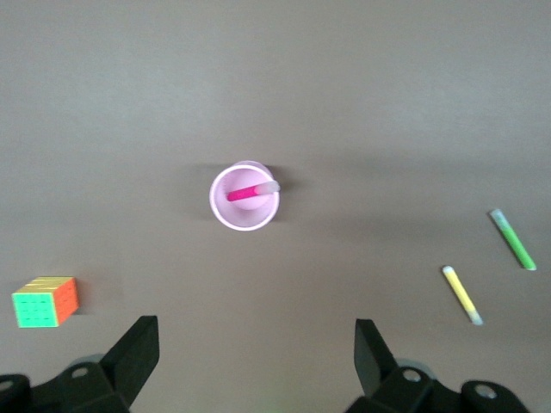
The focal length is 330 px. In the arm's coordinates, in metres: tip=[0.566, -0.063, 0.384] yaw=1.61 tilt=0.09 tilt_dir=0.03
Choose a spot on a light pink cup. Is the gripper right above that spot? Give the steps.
Light pink cup: pixel (250, 214)
Spot straight below the gripper: (270, 218)
Offset right in the picture ≈ -0.033 m
Offset up in the picture ≈ -0.006 m
Picture right, in the arm's axes = (cos(yaw), sin(yaw)) = (cos(1.61), sin(1.61)) = (-0.039, 0.999)
Picture up, in the arm's axes = (-sin(yaw), cos(yaw)) = (-0.999, -0.039)
Move = offset right × picture right + offset up × picture up = -0.033 × (-0.039, 0.999) + (-0.006) × (-0.999, -0.039) = (0.007, -0.033) m
Target = tip + move = (0.566, -0.063) + (0.007, -0.033) = (0.573, -0.096) m
Length of the move = √(0.007² + (-0.033)²) = 0.034 m
Lined up (within 0.02 m)? 0.034 ≥ 0.02, so no
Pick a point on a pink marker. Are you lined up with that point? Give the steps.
Pink marker: pixel (267, 188)
Spot straight below the gripper: (270, 218)
Offset right in the picture ≈ -0.002 m
Offset up in the picture ≈ 0.042 m
Picture right, in the arm's axes = (cos(yaw), sin(yaw)) = (cos(1.61), sin(1.61)) = (-0.039, 0.999)
Picture up, in the arm's axes = (-sin(yaw), cos(yaw)) = (-0.999, -0.039)
Move = offset right × picture right + offset up × picture up = -0.002 × (-0.039, 0.999) + 0.042 × (-0.999, -0.039) = (-0.042, -0.004) m
Target = tip + move = (0.566, -0.063) + (-0.042, -0.004) = (0.524, -0.067) m
Length of the move = √((-0.042)² + (-0.004)²) = 0.042 m
Lined up (within 0.02 m)? 0.042 ≥ 0.02, so no
